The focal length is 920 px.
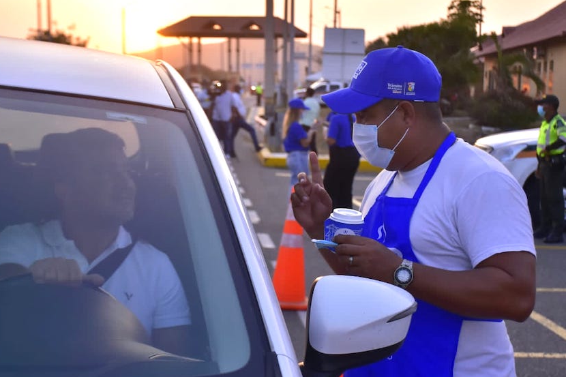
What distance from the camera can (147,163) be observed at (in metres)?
2.35

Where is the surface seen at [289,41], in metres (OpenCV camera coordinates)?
(0.24, -5.34, 33.56)

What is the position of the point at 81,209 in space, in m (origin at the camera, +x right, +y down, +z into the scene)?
(-0.49, 0.05, 2.25)

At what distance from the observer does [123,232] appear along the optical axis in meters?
2.24

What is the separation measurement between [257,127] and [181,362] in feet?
124

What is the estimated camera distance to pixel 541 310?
25.6 ft

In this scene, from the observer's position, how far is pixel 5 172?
7.47ft

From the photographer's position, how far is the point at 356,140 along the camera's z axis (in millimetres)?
2769

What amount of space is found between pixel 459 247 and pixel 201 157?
28.6 inches

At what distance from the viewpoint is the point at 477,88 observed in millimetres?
39063

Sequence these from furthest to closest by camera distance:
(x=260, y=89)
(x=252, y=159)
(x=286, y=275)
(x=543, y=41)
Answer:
(x=260, y=89) → (x=543, y=41) → (x=252, y=159) → (x=286, y=275)

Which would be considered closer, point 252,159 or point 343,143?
point 343,143

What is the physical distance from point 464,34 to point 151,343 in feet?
146

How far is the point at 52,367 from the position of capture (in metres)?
1.87

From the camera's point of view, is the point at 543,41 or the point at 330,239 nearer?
the point at 330,239

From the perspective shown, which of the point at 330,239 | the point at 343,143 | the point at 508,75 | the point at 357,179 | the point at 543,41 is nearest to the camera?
the point at 330,239

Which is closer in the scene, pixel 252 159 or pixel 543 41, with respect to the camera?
pixel 252 159

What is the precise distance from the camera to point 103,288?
214 centimetres

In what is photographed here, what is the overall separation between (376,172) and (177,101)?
17755 millimetres

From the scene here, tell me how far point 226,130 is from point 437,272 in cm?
1989

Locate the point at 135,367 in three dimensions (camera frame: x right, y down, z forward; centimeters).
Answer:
(-31, 37, 191)

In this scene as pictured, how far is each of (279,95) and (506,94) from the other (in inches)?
341

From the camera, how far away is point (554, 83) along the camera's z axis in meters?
39.6
